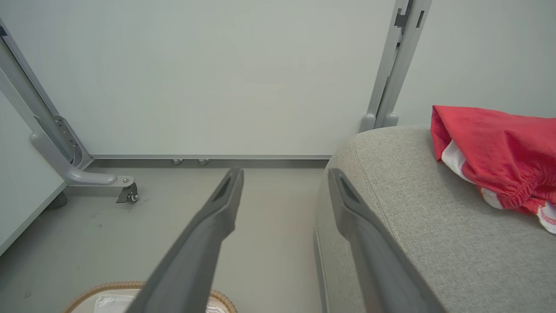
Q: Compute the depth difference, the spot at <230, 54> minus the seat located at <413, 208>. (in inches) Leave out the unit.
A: 11.5
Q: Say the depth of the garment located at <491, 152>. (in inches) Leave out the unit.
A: 7.7
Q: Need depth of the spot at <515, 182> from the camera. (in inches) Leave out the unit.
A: 7.2
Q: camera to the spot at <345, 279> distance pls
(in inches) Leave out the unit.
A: 10.5
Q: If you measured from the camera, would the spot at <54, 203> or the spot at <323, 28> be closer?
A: spot at <323, 28>
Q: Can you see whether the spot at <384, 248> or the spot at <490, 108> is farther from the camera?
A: spot at <490, 108>
